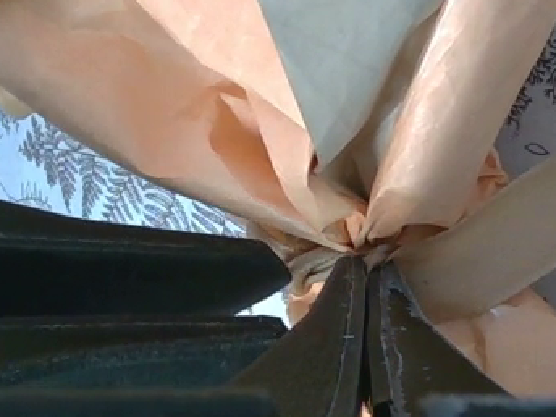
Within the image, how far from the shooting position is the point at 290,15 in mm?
111

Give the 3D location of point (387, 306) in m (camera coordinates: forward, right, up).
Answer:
(0.110, 0.018, -0.016)

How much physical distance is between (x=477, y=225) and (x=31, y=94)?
10.5 centimetres

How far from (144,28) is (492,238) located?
0.09 metres

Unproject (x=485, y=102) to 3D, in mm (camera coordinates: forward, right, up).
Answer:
(122, 38, 19)

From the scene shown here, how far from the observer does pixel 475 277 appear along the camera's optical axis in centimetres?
14.9

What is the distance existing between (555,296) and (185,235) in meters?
0.09

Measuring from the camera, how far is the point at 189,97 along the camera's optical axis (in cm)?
16.1

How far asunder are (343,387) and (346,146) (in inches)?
2.44

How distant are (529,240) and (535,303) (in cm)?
2.2

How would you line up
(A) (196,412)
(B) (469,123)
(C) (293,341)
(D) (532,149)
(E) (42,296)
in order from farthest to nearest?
1. (D) (532,149)
2. (E) (42,296)
3. (B) (469,123)
4. (C) (293,341)
5. (A) (196,412)

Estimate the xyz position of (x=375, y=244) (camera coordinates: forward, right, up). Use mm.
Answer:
(141, 20, -7)

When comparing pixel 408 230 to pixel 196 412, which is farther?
pixel 408 230

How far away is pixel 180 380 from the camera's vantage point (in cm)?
13.1

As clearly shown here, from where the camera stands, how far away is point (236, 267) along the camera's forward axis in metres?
0.15

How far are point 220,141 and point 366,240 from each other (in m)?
0.04

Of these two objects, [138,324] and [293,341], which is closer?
[293,341]

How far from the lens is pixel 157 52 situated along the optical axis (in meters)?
0.16

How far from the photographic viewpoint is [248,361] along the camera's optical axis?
134mm

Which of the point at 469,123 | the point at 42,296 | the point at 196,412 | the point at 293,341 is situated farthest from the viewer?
the point at 42,296

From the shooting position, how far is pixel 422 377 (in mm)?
82

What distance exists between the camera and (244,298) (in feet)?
0.51

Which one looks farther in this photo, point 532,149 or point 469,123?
point 532,149
